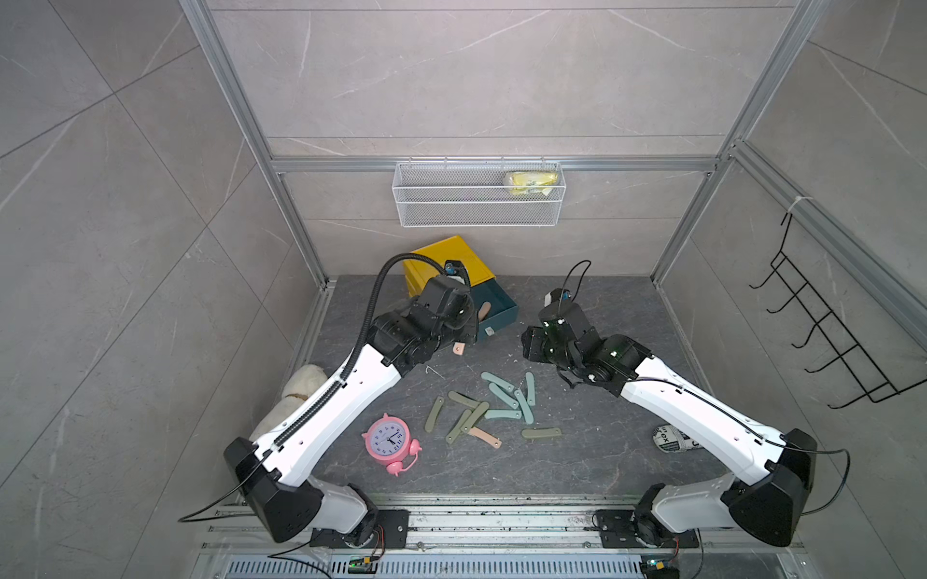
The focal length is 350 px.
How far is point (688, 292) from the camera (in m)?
1.111
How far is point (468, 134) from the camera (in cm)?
89.0
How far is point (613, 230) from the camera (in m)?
1.114
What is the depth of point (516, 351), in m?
1.045
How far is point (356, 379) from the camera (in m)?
0.447
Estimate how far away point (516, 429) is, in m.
0.893
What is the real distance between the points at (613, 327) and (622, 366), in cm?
64.0
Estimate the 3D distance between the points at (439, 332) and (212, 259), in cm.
57.5
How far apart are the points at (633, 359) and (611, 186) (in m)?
0.664
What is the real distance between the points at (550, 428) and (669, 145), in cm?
79.0
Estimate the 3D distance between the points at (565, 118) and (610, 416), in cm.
75.6
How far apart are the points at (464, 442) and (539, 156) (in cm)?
76.0
